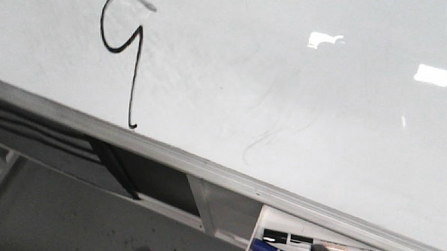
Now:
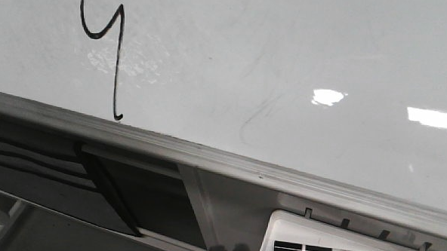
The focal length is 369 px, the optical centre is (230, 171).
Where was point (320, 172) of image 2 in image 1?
[309, 195]
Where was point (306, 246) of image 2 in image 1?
[291, 235]
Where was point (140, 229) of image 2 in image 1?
[138, 194]
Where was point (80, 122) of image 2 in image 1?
[96, 125]
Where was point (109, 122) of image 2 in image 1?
[124, 130]
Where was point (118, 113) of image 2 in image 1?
[132, 122]
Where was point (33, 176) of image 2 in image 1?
[38, 143]
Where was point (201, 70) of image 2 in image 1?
[212, 96]
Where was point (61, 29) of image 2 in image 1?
[80, 39]
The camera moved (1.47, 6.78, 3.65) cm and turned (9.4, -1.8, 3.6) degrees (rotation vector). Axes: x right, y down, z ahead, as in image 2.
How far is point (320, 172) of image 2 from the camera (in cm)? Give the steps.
Same point in image 1: (309, 195)
Lens distortion: small
Without the rotation = (309, 195) rotated by (-9.4, 1.8, -3.6) degrees = (327, 252)
Parallax in y = 252 - 172 = 80 px
Pixels from centre = 252 - 171 = 81 px
Depth = (focal length * move down - pixels from centre * move ahead) / parallax = (369 * 6.78 - 81 * 3.65) / 80 = (2501.82 - 295.65) / 80 = 2206.17 / 80 = 27.6 cm
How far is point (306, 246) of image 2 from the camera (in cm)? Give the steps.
Same point in image 1: (291, 235)
Lens distortion: small
Without the rotation = (291, 235) rotated by (-9.4, 1.8, -3.6) degrees = (312, 296)
Parallax in y = 296 - 246 = 50 px
Pixels from centre = 296 - 171 = 125 px
Depth = (focal length * move down - pixels from centre * move ahead) / parallax = (369 * 6.78 - 125 * 3.65) / 50 = (2501.82 - 456.25) / 50 = 2045.57 / 50 = 40.9 cm
